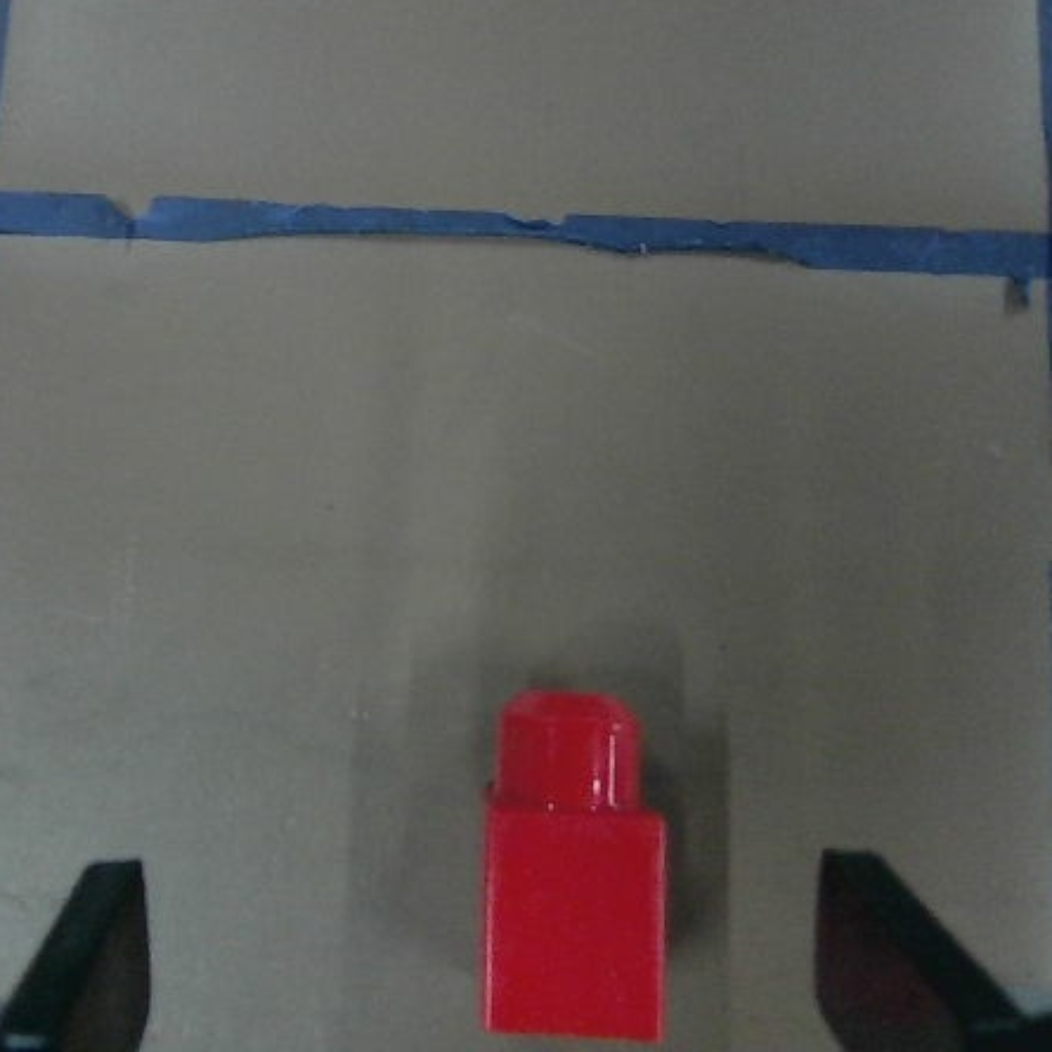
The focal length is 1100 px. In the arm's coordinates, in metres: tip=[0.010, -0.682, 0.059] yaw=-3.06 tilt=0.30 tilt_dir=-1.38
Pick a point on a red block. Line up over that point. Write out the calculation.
Red block: pixel (570, 833)
Going straight down, the gripper lands at: (467, 827)
Gap right in the image ≈ 0.017 m
Gap up in the image ≈ 0.003 m
Image right, in the arm's axes = (cos(yaw), sin(yaw)) = (cos(-3.06), sin(-3.06)) = (-0.997, -0.082)
Image up, in the arm's axes = (-sin(yaw), cos(yaw)) = (0.082, -0.997)
Move = gap right × image right + gap up × image up = 0.017 × (-0.997, -0.082) + 0.003 × (0.082, -0.997) = (-0.017, -0.004) m
New position = tip + move = (0.010, -0.682) + (-0.017, -0.004) = (-0.007, -0.686) m
Length of the move = √((-0.017)² + (-0.004)²) = 0.017 m
Lined up before moving (within 0.02 m)? 0.017 < 0.02, so yes
